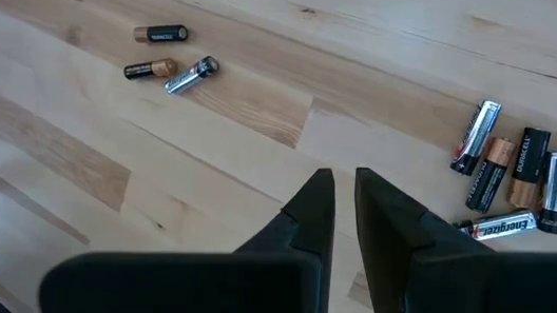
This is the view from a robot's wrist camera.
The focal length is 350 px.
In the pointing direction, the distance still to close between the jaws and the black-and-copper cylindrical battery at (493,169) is 0.093 m.
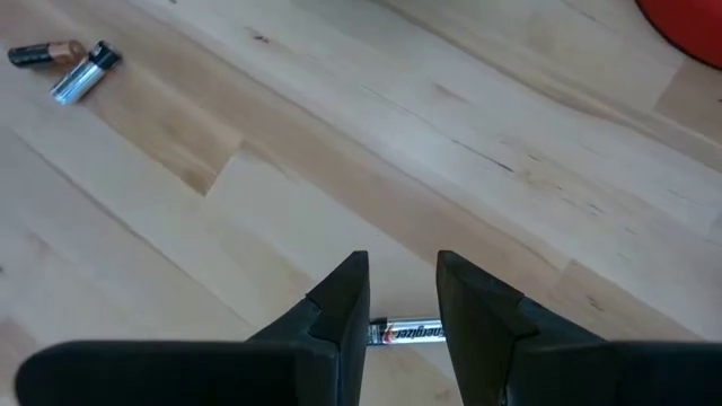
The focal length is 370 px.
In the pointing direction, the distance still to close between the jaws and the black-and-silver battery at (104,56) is 0.162 m.
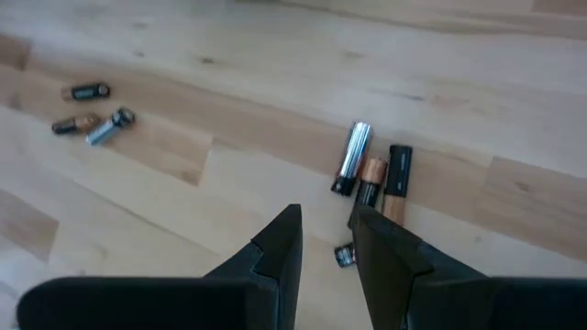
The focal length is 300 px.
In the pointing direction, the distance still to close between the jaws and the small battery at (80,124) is 0.180 m.
